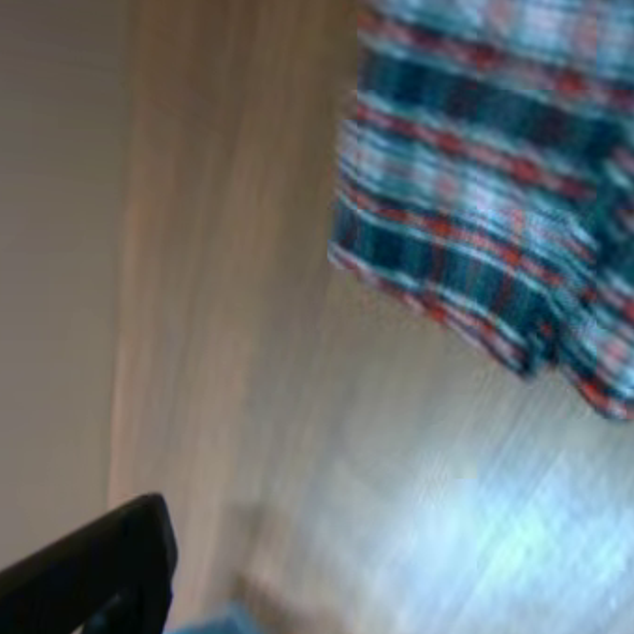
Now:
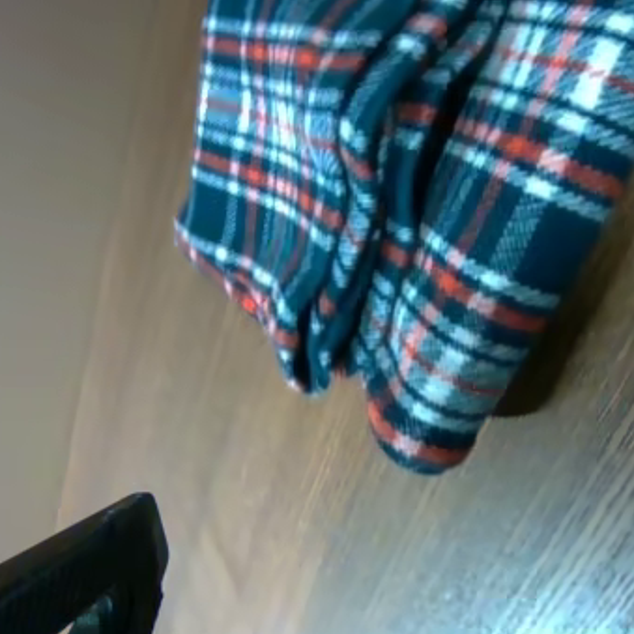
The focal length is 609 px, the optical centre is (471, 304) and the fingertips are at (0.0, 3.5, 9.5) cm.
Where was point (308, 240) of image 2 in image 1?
[520, 286]
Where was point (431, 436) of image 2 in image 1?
[626, 403]
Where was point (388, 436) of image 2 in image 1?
[602, 404]
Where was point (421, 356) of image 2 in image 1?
[621, 357]
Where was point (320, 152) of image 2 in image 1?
[547, 239]
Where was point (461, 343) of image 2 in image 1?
out of view
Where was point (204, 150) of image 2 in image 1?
[375, 202]
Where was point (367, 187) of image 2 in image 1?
[588, 264]
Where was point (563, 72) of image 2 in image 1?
out of view
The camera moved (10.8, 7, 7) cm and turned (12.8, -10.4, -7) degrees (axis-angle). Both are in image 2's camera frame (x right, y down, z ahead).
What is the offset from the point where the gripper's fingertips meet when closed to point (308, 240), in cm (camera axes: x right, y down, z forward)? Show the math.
Same point in image 1: (520, 286)
Lens distortion: small
Without the rotation = (520, 286) rotated by (-12.8, 10.4, 7) degrees = (630, 439)
Disparity in x = 630 - 308 = 322 px
Pixels from centre = 630 - 471 = 159 px
Depth = (focal length * move right - pixels from centre * move ahead) / disparity = (609 * 10.8 - 159 * 7) / 322 = (6577.2 - 1113) / 322 = 5464.2 / 322 = 17.0 cm
Right of the camera = (x - centre x) * depth / focal length = (308 - 471) * 17.0 / 609 = -4.6 cm
Down from the camera = (y - centre y) * depth / focal length = (240 - 304) * 17.0 / 609 = -1.8 cm
From the fingertips = (right, down, depth) - fingertips = (-4.6, -1.8, 17.0) - (0.0, 3.5, 9.5) = (-4.6, -5.3, 7.5) cm
If I closed now, would that point be between the fingertips? no
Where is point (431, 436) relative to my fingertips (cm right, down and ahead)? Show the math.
Same point in image 1: (626, 403)
Lens distortion: small
Without the rotation = (626, 403) rotated by (-12.8, 10.4, 7) degrees = (743, 592)
Disparity in x = 743 - 431 = 312 px
Pixels from centre = 743 - 471 = 272 px
Depth = (focal length * move right - pixels from centre * move ahead) / disparity = (609 * 10.8 - 272 * 7) / 312 = (6577.2 - 1904) / 312 = 4673.2 / 312 = 15.0 cm
Right of the camera = (x - centre x) * depth / focal length = (431 - 471) * 15.0 / 609 = -1.0 cm
Down from the camera = (y - centre y) * depth / focal length = (436 - 304) * 15.0 / 609 = 3.3 cm
From the fingertips = (right, down, depth) - fingertips = (-1.0, 3.3, 15.0) - (0.0, 3.5, 9.5) = (-1.0, -0.2, 5.5) cm
If I closed now, would that point be between the fingertips? no
